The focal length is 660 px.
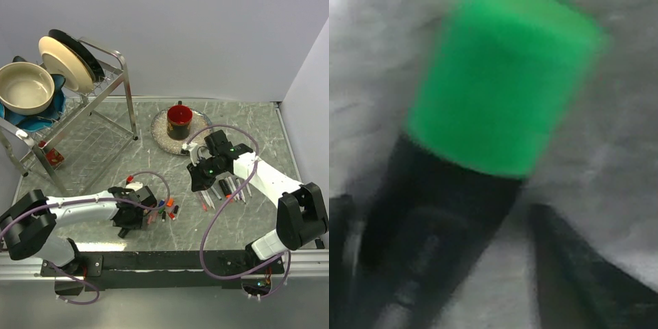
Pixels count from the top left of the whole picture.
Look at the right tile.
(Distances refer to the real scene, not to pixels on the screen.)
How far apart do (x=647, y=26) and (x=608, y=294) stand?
5.7cm

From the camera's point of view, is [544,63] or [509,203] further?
[509,203]

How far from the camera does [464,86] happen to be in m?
0.117

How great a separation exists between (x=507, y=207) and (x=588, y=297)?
4.7 centimetres

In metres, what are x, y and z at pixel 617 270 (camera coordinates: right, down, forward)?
(0.019, 0.016, 0.103)

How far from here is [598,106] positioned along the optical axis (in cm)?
13.6

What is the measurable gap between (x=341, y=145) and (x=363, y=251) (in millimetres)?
24

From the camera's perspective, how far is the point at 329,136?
14.2 cm

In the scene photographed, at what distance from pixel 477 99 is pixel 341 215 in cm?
4.5

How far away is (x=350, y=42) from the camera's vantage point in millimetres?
129

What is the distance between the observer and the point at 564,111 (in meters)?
0.137

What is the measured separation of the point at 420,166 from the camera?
0.414 feet

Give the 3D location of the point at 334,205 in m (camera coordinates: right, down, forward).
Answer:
(-0.034, 0.009, 0.140)

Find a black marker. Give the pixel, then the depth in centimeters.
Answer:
[420,254], 13.5 centimeters

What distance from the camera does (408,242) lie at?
13.4cm

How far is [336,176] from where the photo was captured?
0.487 feet
